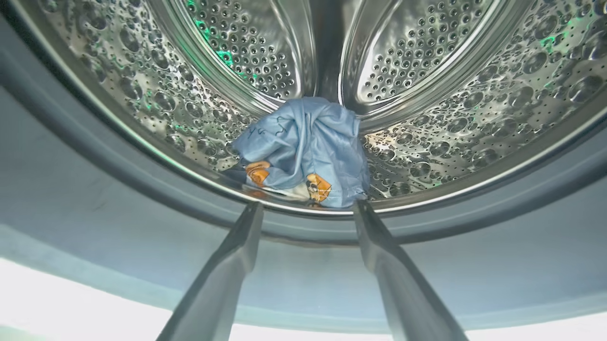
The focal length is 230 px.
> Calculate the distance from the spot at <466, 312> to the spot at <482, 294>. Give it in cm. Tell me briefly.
Measured point to point, the spot at <466, 312> and the spot at <482, 294> are 1.3 cm apart.
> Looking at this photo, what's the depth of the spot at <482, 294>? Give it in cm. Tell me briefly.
From where the picture was taken, the spot at <482, 294> is about 12.1 cm away.
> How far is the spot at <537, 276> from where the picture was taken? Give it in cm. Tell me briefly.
The spot at <537, 276> is at a depth of 11.2 cm.
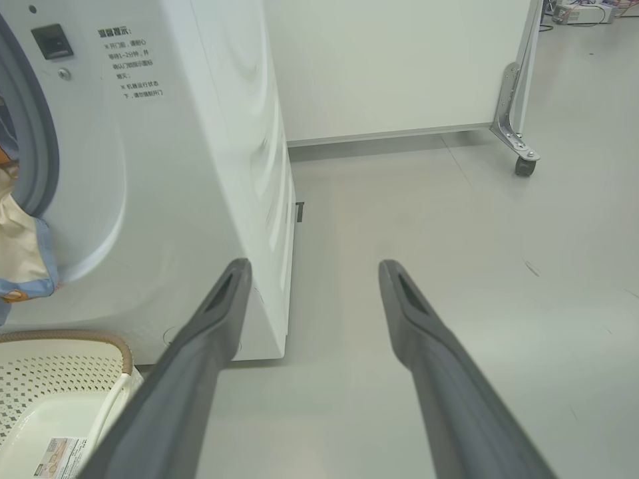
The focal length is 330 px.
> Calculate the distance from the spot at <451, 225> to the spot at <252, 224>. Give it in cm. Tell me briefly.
Measured point to point, the spot at <451, 225> and the spot at <252, 224> are 52.9 cm apart.
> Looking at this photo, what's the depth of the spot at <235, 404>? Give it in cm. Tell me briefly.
From where the picture was taken, the spot at <235, 404> is about 47.8 cm away.
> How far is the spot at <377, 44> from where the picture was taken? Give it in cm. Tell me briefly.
The spot at <377, 44> is at a depth of 79.1 cm.
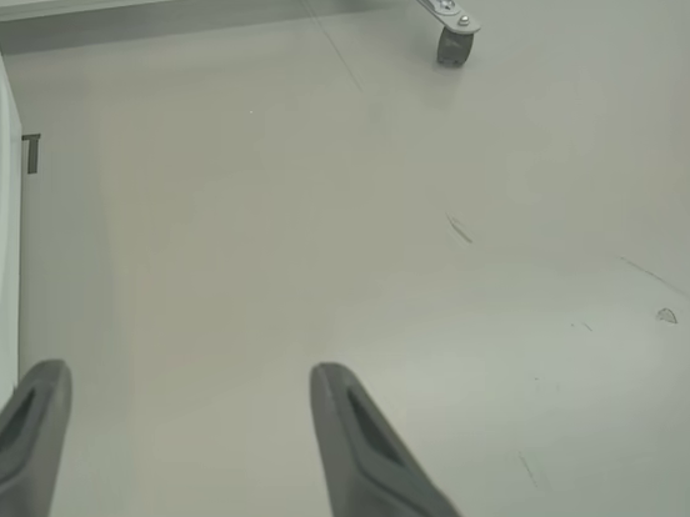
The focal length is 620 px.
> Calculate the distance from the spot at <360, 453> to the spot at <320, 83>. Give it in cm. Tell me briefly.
Measured point to point, the spot at <360, 453> and the spot at <320, 83> are 85.1 cm apart.
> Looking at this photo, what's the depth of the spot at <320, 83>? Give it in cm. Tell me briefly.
From where the picture was taken, the spot at <320, 83> is about 89.5 cm away.
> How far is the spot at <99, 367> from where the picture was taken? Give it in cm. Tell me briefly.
The spot at <99, 367> is at a depth of 51.4 cm.
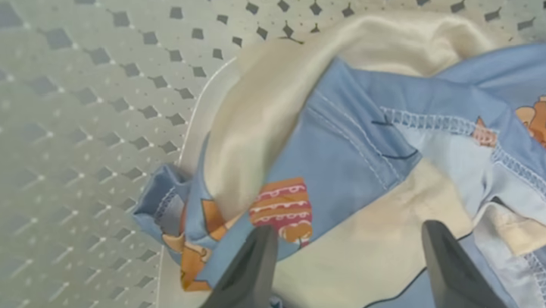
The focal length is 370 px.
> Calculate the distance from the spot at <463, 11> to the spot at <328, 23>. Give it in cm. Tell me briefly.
Measured point to point, the spot at <463, 11> and the spot at <328, 23> are 4.2 cm apart.
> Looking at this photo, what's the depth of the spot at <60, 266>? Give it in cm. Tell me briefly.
From where the picture was taken, the spot at <60, 266> is about 12.7 cm away.
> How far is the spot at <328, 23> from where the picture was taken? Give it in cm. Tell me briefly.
The spot at <328, 23> is at a depth of 12.1 cm.
